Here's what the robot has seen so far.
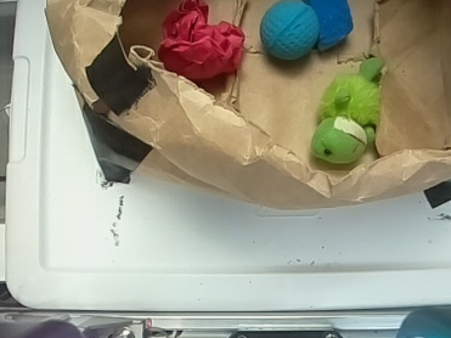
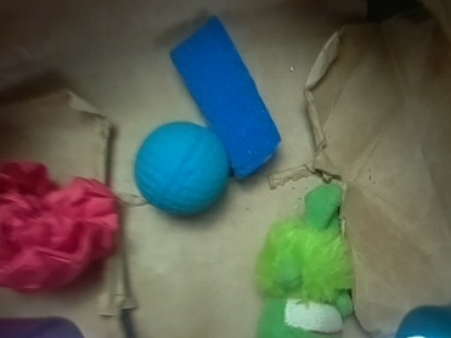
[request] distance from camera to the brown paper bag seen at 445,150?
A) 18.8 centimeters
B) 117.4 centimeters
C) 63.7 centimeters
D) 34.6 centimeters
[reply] A
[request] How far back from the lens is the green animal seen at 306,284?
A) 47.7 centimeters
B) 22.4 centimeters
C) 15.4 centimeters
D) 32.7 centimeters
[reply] C
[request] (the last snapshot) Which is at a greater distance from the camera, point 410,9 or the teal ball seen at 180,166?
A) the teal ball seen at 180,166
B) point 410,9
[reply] B
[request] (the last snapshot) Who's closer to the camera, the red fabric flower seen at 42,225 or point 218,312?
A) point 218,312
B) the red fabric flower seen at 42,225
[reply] B
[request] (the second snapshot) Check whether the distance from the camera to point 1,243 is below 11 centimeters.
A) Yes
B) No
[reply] B
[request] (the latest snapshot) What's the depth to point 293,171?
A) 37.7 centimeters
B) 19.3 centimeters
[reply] B
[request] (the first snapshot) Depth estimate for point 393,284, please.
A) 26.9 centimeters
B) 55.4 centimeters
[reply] A
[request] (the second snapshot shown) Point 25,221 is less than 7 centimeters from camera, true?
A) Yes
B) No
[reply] B
